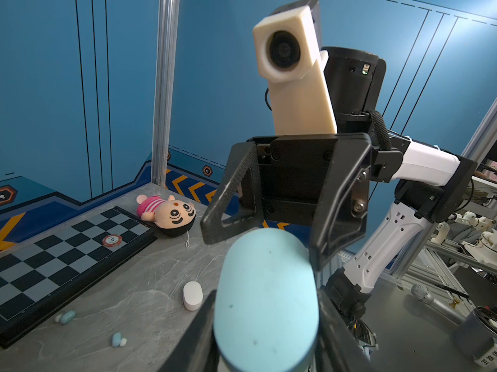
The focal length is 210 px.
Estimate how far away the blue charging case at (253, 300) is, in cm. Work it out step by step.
Physical span ~ 3.9 cm
Endpoints: (215, 300), (317, 300)
Span in the image = 317 - 215 = 102 px
Depth = focal length * physical span / span in the image = 210 * 3.9 / 102 = 8.0 cm
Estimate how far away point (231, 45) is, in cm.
69.3
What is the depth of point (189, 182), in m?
0.904
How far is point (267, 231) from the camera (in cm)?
10.4
